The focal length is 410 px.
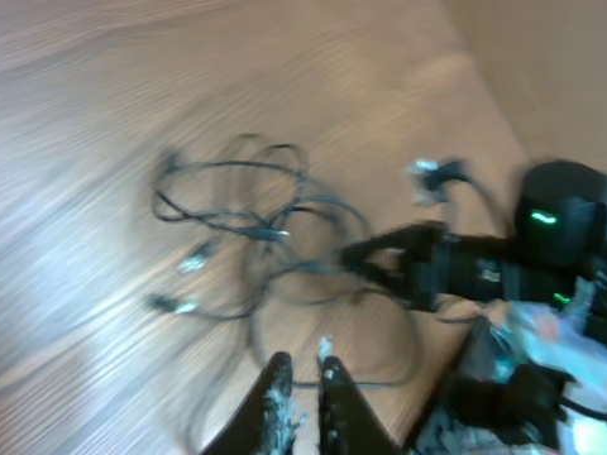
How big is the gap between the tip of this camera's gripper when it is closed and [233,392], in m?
0.355

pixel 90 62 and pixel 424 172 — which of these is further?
pixel 90 62

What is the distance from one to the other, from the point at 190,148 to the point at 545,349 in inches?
24.49

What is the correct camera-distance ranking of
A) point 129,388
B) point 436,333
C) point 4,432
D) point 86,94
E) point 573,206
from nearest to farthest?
1. point 573,206
2. point 4,432
3. point 129,388
4. point 86,94
5. point 436,333

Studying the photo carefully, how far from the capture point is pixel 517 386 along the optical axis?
0.462 metres

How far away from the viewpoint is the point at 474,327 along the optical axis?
0.639m

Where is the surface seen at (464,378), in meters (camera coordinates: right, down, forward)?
(0.225, 0.211, 0.565)

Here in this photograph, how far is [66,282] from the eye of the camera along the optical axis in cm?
35.6

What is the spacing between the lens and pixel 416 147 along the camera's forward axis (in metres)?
0.664

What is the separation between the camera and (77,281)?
361 millimetres

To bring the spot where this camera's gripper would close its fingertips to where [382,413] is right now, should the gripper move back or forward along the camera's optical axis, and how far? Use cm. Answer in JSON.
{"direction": "back", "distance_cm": 3.1}

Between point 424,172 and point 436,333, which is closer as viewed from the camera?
point 424,172

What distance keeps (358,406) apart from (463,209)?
2.267 ft

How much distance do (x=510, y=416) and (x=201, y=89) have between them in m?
0.503

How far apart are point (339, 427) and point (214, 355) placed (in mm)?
369

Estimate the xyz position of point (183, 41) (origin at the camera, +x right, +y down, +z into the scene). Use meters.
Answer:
(-0.136, -0.213, 0.469)

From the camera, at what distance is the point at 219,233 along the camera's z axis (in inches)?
17.50

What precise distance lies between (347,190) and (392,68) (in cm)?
25.5

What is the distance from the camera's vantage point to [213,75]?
18.92 inches

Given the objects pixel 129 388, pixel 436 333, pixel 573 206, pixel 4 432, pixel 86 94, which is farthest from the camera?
pixel 436 333

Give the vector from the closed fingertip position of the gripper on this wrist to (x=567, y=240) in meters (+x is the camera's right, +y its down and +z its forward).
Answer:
(0.194, -0.024, 0.203)

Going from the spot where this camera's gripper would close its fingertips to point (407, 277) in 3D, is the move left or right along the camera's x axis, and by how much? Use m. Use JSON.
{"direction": "right", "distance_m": 0.093}

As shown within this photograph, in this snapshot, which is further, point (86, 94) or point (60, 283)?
point (86, 94)

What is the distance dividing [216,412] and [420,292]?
230mm

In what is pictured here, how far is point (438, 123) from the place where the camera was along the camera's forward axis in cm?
71.2

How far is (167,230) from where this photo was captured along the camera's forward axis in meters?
0.414

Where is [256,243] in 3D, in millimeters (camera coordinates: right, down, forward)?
(-53, 18, 466)
